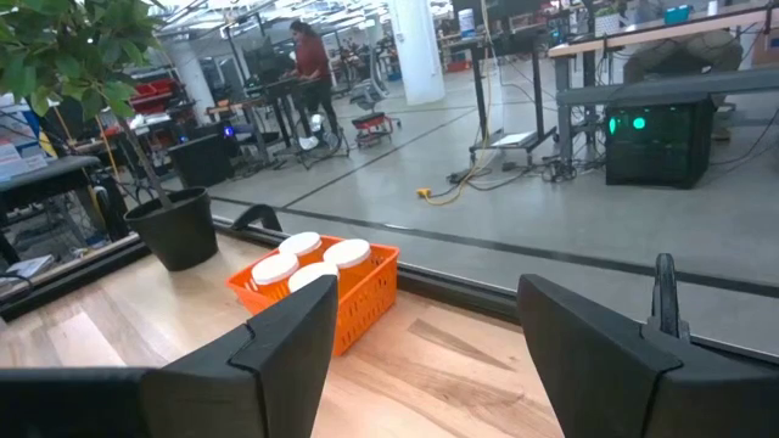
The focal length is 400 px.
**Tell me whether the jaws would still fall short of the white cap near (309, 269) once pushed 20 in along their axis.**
no

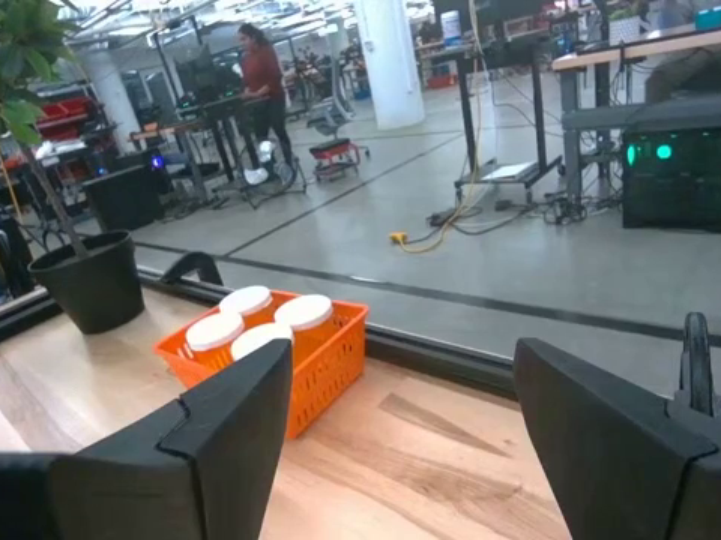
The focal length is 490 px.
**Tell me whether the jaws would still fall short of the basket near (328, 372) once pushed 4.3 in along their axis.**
yes

